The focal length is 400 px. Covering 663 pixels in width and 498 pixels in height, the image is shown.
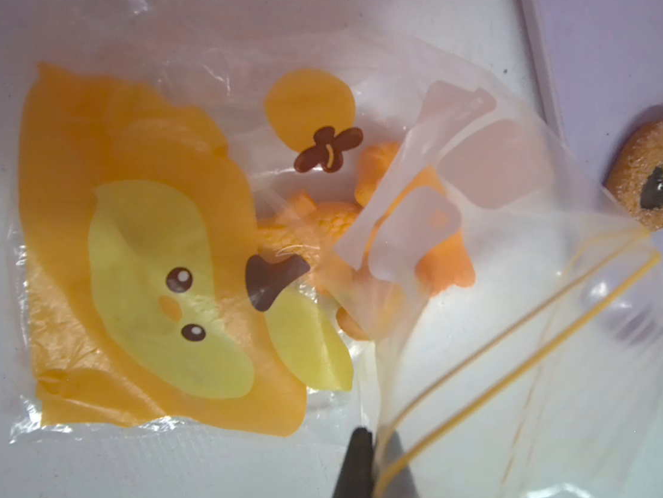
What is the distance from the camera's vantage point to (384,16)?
5.54 inches

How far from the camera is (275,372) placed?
0.150 metres

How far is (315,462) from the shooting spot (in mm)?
202

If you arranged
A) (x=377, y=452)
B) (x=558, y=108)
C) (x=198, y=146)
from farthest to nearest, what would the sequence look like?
(x=558, y=108), (x=198, y=146), (x=377, y=452)

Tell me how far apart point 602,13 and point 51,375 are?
9.82 inches

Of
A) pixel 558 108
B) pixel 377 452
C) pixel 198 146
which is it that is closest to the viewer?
pixel 377 452

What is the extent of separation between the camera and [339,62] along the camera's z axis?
0.463 feet

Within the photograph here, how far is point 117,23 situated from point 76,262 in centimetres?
7.1

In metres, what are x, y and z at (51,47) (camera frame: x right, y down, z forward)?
(-0.084, -0.057, 0.127)

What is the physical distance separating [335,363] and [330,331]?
1.2cm

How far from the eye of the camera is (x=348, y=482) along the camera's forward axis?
7.9 centimetres

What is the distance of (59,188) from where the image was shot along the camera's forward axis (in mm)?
126

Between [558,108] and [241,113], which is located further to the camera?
[558,108]

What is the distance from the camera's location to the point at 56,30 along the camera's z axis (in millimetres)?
126

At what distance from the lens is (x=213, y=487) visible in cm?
19.4

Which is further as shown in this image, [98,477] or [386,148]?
[98,477]

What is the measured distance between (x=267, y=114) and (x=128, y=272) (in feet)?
0.214

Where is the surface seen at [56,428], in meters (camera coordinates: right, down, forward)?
(-0.103, 0.063, 0.167)

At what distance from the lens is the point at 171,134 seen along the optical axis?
126 millimetres

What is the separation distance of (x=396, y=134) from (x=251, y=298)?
0.076m

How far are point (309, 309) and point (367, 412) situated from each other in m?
0.081

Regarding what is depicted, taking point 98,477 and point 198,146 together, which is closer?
point 198,146

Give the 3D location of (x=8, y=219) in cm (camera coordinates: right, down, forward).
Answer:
(-10.4, -0.9, 14.1)
